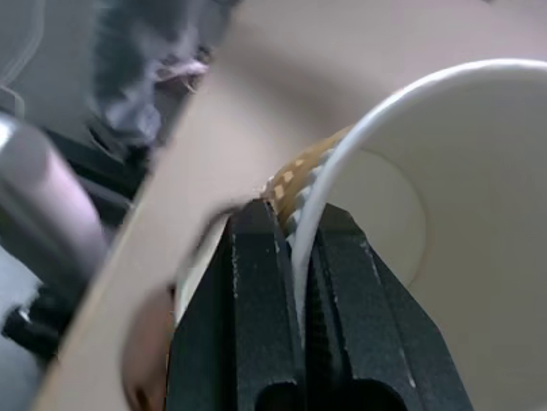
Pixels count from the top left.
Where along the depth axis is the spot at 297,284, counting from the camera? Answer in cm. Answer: Close to 7.3cm.
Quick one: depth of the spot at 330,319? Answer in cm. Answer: Approximately 6.7cm.
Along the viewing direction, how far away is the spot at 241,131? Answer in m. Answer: The camera is 0.420m from the spot at 241,131.
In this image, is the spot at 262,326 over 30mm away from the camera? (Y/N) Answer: Y.
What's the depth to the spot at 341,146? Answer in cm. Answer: Roughly 7.5cm from the viewpoint.
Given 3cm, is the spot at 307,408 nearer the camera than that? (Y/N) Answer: N.
